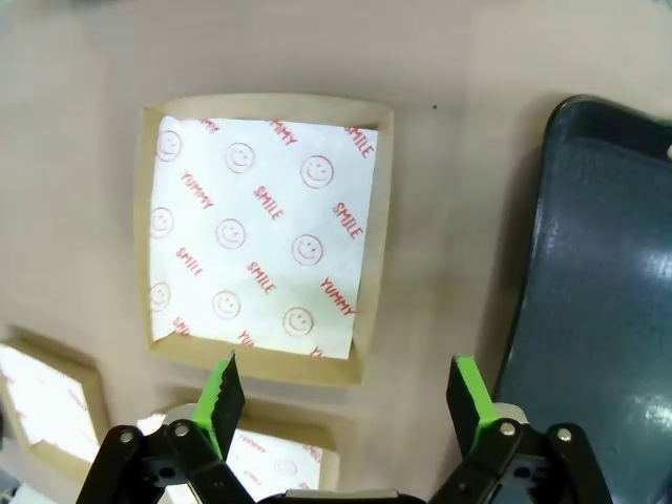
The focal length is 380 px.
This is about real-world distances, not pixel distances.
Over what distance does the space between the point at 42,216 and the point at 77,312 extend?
3.12 inches

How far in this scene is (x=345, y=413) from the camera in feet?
0.781

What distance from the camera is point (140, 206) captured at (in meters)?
0.198

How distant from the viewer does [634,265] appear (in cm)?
18.9

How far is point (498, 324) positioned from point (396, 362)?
66 mm

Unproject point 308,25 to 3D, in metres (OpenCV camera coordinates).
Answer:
(-0.016, -0.131, 0.184)

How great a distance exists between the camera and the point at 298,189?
0.206 meters

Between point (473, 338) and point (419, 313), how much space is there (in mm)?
38

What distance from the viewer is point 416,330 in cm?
21.9

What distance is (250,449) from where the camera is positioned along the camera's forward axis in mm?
255

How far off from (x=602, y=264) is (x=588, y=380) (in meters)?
0.081

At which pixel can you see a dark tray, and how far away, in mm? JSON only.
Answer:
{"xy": [614, 284], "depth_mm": 193}

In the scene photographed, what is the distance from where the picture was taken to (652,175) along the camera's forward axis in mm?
175

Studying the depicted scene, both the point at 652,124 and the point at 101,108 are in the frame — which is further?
the point at 101,108

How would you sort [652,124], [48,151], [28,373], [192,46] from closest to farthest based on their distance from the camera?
[652,124] < [192,46] < [48,151] < [28,373]

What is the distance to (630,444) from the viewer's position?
0.220m

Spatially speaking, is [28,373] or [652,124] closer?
[652,124]

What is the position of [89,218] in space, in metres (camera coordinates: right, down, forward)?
(-0.171, -0.029, 0.225)
